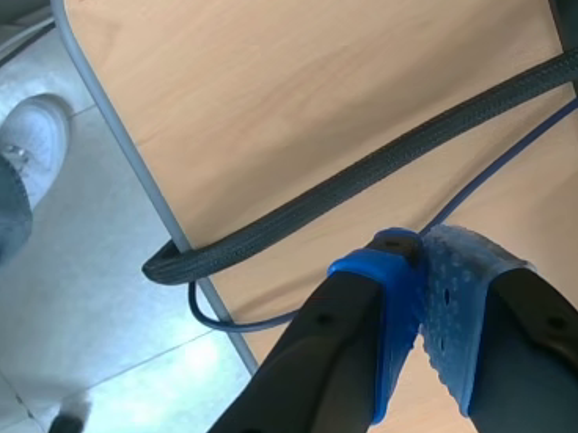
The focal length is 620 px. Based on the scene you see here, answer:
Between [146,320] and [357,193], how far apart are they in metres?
0.926

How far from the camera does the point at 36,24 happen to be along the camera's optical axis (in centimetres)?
103.6

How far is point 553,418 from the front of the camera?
79mm

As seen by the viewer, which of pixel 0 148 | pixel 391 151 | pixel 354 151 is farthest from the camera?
pixel 0 148

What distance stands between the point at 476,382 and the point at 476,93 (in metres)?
0.267

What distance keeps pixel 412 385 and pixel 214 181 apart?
0.599 ft

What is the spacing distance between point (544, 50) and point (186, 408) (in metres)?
1.079

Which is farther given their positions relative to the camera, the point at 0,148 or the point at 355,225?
the point at 0,148

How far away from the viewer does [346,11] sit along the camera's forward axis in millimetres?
329

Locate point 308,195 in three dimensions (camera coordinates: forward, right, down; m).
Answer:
(0.333, 0.011, -0.011)

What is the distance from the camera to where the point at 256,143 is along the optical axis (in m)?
0.348

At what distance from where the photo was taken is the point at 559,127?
35.4cm

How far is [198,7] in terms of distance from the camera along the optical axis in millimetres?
326

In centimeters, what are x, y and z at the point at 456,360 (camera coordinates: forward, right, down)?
(11.3, 3.1, 2.7)

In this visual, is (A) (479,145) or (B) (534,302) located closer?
(B) (534,302)

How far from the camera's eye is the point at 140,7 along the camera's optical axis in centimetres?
32.6

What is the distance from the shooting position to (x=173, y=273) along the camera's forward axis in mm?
355

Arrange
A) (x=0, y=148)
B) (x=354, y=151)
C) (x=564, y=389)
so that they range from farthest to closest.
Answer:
(x=0, y=148), (x=354, y=151), (x=564, y=389)

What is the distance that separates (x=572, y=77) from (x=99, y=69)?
24.5cm

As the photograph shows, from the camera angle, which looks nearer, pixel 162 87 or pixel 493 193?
pixel 162 87

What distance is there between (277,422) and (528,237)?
0.341 metres

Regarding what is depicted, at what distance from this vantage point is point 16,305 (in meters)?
1.167

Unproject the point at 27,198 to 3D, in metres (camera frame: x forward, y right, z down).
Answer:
(1.025, -0.407, -0.028)
